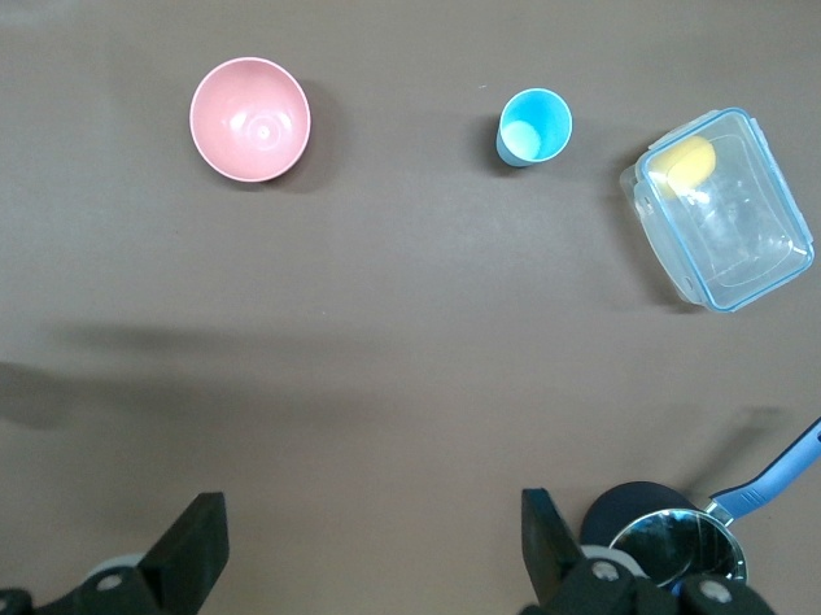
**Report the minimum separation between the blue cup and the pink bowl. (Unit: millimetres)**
210

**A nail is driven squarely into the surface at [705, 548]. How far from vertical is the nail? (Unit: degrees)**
19

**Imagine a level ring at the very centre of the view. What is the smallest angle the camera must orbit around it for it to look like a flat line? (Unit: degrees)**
85

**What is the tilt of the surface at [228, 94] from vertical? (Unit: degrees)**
51

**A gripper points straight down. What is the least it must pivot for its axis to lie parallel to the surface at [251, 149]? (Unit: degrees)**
80

